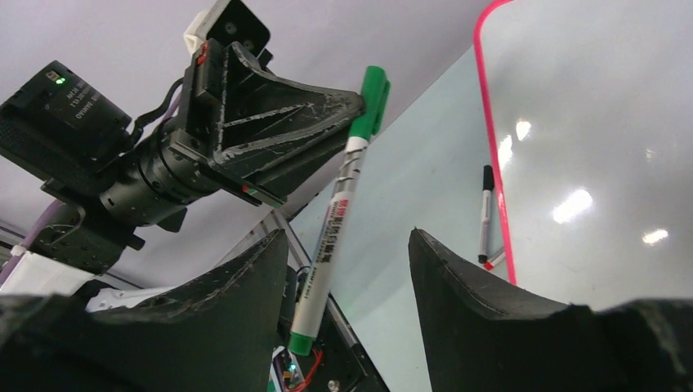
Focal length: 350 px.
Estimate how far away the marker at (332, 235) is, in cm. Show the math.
Real size ≈ 14.0 cm
Edge pixels: (298, 353), (381, 69)
Size in the image = √((381 - 298)² + (353 - 69)²) = 296 px
Distance = focal length · real size / size in the image = 350 · 14.0 / 296 = 16.6 cm
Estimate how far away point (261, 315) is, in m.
0.104
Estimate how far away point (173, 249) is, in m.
0.682
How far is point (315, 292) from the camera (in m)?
0.148
